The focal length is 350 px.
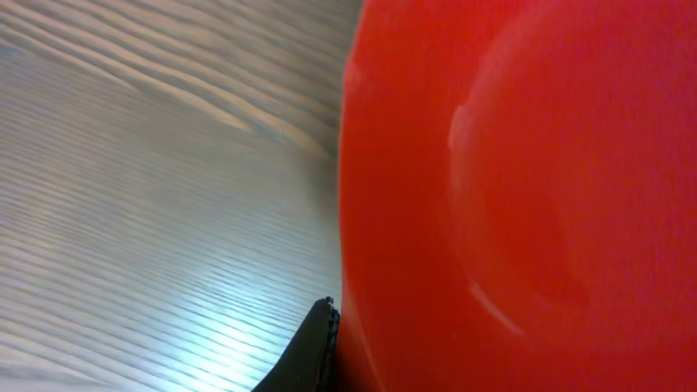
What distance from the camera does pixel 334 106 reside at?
24.2 centimetres

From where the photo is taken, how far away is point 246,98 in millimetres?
236

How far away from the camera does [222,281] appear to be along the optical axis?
0.757 feet

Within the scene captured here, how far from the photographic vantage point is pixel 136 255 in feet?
0.74

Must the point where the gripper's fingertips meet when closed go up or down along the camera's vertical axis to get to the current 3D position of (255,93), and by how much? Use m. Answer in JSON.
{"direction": "up", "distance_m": 0.103}

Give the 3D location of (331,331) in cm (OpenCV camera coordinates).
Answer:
(-0.4, 2.9, 7.7)

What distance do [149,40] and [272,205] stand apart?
134 millimetres

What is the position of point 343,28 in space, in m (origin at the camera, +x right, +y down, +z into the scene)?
(-0.005, -0.116, 0.245)

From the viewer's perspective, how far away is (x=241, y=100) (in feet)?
0.77

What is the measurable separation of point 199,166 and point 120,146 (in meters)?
0.05

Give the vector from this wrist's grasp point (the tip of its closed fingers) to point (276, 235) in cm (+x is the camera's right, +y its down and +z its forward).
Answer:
(-4.9, -0.8, 14.1)

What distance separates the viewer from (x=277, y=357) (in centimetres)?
23.4

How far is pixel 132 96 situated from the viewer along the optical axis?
22.7cm

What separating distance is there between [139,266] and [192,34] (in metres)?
0.15

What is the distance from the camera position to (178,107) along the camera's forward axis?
0.755 feet

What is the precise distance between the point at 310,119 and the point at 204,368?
0.18m

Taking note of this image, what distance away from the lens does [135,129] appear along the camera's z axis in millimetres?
227

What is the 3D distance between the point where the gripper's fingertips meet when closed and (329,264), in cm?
14.5

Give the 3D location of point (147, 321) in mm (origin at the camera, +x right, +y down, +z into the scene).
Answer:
(-131, 80, 225)

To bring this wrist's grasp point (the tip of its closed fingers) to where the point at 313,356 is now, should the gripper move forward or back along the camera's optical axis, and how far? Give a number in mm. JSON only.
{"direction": "back", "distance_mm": 31}

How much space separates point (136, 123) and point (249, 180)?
8.1cm
